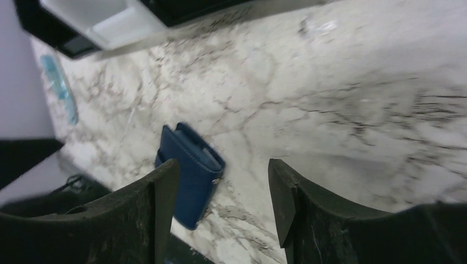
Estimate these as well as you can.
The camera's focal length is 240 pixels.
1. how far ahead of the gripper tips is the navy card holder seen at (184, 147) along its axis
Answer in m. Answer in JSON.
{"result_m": 0.06}
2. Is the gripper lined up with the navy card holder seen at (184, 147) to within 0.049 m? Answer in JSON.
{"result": false}
